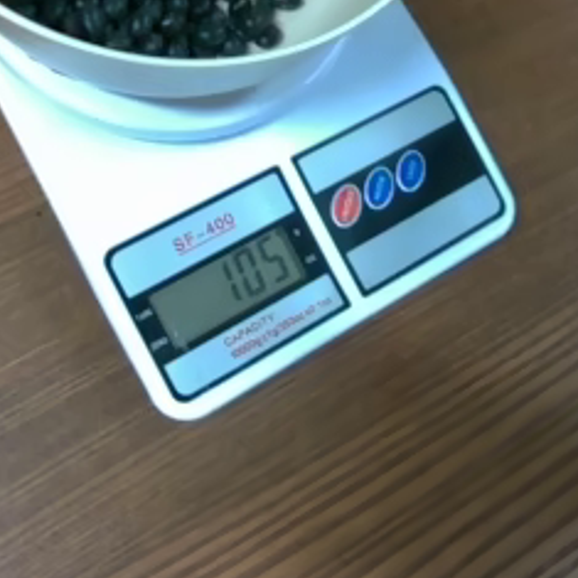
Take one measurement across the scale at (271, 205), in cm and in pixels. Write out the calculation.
True size ~ 14.8 cm
Opposite edges: (61, 217), (415, 25)
Apparent size = sqrt((415 - 61)**2 + (217 - 25)**2) = 403 px
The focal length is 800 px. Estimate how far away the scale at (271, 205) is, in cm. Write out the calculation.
Depth = focal length * true size / apparent size = 800 * 14.8 / 403 = 29.4 cm
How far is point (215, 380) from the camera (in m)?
0.259
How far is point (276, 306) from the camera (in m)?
0.270
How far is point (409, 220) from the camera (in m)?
0.289
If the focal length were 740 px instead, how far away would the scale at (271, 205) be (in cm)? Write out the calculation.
Depth = focal length * true size / apparent size = 740 * 14.8 / 403 = 27.2 cm
